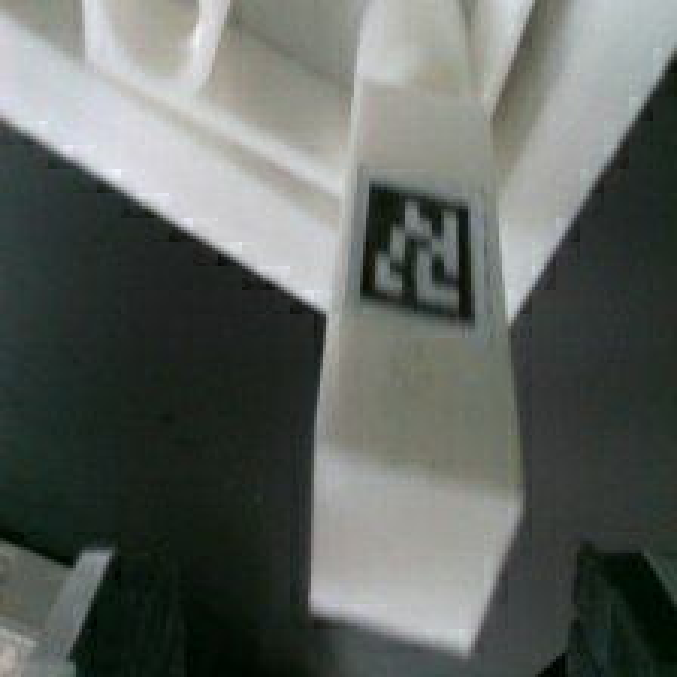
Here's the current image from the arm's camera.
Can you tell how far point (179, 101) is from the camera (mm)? About 138 millimetres.
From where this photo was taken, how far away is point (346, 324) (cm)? About 8.7 centimetres.
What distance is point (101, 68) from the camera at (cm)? About 13.5 centimetres.
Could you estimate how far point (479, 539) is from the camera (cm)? About 8.1 centimetres.
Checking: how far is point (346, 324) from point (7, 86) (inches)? About 4.6 inches.
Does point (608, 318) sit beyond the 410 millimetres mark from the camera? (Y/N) N.
